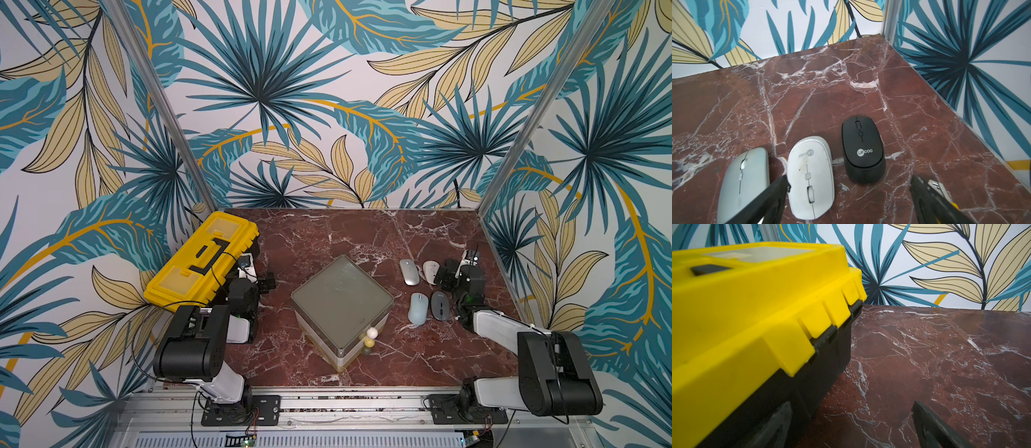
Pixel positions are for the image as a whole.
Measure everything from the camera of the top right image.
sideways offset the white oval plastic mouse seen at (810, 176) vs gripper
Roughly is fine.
left 5 cm
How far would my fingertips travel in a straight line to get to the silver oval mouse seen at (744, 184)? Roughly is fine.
15 cm
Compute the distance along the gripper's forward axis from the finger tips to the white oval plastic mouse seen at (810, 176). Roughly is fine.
4 cm
